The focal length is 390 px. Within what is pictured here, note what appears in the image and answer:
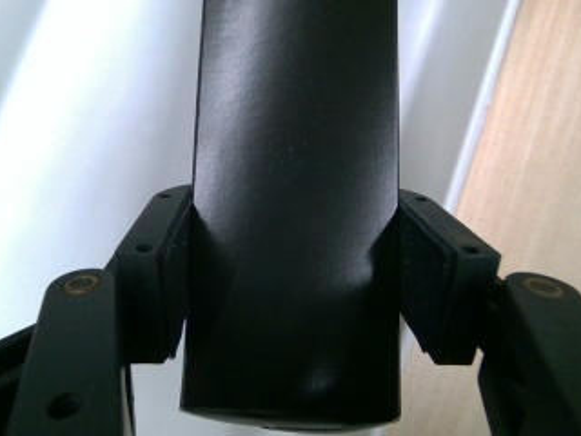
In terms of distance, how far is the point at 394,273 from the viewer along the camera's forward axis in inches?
3.78

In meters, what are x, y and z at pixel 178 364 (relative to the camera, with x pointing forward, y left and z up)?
(0.144, 0.042, -0.055)

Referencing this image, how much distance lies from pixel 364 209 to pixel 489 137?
9.1 cm

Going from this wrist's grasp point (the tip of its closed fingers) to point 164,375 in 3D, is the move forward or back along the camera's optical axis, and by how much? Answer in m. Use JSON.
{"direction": "forward", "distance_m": 0.031}

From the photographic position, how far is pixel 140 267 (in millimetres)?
73

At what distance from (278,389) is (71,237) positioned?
107 millimetres

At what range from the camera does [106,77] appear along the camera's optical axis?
156mm

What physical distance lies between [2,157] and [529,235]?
21.0 cm

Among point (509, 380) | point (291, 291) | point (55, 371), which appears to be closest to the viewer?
point (55, 371)

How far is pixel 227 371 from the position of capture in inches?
3.55

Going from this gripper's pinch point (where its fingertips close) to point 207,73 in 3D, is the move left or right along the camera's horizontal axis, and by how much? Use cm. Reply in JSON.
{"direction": "left", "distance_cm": 2.3}

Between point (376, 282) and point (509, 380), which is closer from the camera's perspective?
point (509, 380)

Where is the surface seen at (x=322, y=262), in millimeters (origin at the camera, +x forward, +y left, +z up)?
(95, -7, -11)

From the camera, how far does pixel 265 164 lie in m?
0.098

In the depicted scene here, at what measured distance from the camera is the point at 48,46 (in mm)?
156

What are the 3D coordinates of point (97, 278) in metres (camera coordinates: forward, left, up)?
(0.071, 0.036, -0.011)

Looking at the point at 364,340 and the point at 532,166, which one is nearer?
the point at 364,340

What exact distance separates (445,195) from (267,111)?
8.6 centimetres

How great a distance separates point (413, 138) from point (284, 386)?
106 mm

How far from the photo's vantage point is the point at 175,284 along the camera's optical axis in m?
0.083

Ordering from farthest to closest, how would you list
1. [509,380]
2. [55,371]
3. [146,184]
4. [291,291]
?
[146,184]
[291,291]
[509,380]
[55,371]

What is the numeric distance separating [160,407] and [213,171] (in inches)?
3.86

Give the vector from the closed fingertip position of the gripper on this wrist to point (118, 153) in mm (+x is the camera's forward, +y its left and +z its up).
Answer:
(39, 70, 32)

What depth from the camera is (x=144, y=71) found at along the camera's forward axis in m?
0.156

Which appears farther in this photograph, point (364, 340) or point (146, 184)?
point (146, 184)

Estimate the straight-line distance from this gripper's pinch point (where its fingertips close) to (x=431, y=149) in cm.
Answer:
7.4

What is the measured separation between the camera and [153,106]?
155 millimetres
